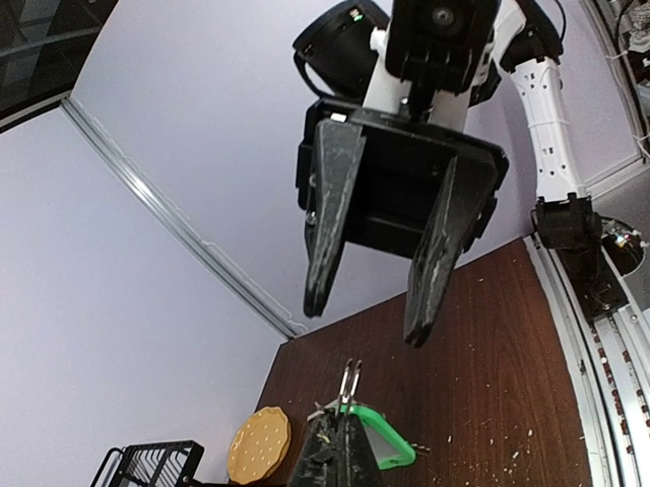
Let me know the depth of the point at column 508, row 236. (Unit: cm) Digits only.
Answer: 63
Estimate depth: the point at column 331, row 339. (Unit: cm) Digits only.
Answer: 80
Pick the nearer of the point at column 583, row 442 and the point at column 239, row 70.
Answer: point at column 583, row 442
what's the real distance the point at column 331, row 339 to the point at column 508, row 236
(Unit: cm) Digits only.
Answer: 46
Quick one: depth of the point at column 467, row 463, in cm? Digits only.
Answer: 36
